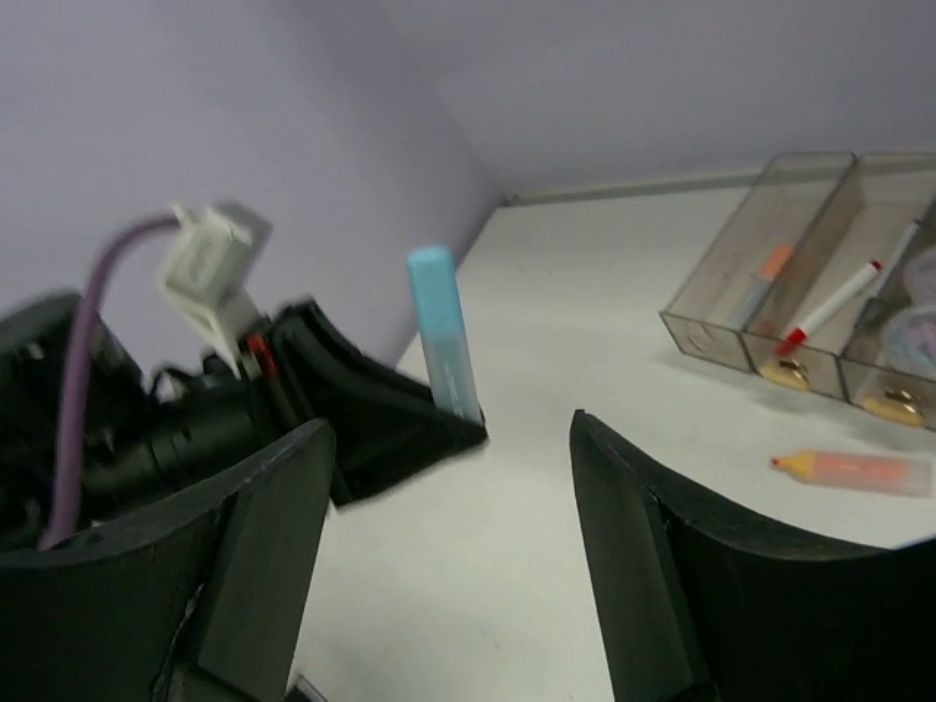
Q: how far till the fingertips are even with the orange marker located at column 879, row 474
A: 0.114 metres
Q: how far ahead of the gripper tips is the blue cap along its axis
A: 0.121 metres
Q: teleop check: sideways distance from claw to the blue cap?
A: 0.012 metres to the left
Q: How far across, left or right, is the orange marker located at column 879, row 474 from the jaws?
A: 0.297 metres to the right
